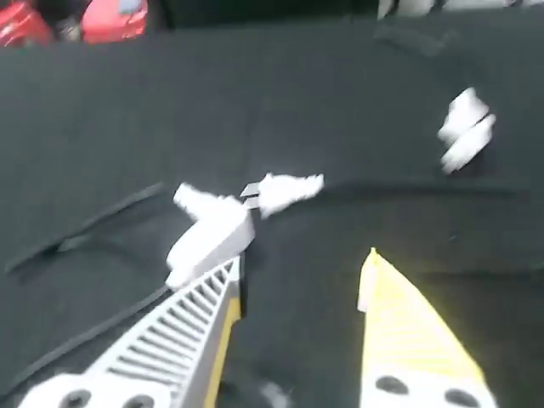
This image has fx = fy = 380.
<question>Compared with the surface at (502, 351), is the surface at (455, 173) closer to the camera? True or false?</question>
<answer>False</answer>
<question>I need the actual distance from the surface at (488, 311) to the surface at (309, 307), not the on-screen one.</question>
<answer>Estimated: 0.101 m.</answer>
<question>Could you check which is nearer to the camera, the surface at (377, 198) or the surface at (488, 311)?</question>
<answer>The nearer one is the surface at (488, 311).</answer>
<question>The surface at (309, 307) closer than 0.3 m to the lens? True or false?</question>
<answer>True</answer>
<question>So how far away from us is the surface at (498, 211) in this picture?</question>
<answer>Looks like 0.257 m.</answer>
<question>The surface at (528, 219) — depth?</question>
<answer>The surface at (528, 219) sits about 0.248 m away.</answer>
